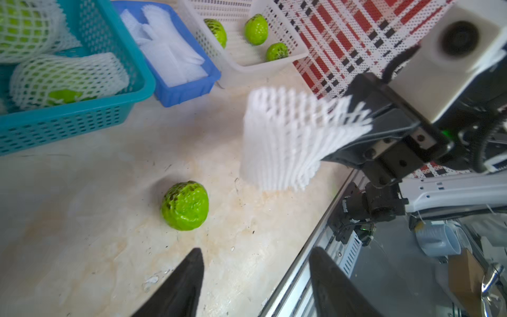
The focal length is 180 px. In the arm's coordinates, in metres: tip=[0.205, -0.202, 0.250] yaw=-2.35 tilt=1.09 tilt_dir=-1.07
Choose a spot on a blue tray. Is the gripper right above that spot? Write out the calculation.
Blue tray: at (186, 93)
Going straight down, the gripper lands at: (183, 268)
Error right in the picture ≈ -0.058 m
Error up in the picture ≈ 0.283 m
Picture right, in the arm's axes = (cos(yaw), sin(yaw)) = (cos(-2.35), sin(-2.35)) = (-0.703, -0.711)
Picture up, in the arm's axes = (-sin(yaw), cos(yaw)) = (0.711, -0.703)
Move = error right × picture right + error up × picture up = -0.058 × (-0.703, -0.711) + 0.283 × (0.711, -0.703) = (0.242, -0.158) m
Target = tip + move = (0.205, -0.202) + (0.242, -0.158) = (0.447, -0.360) m
Distance to move = √(0.242² + (-0.158)²) = 0.289 m
Lined up (within 0.02 m)? 0.289 ≥ 0.02, so no
